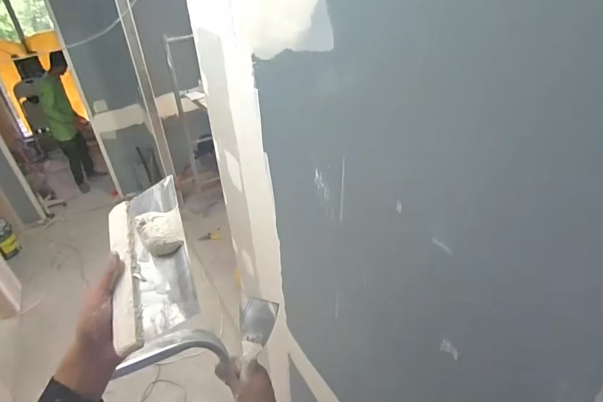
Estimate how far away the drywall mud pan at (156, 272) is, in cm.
48.9
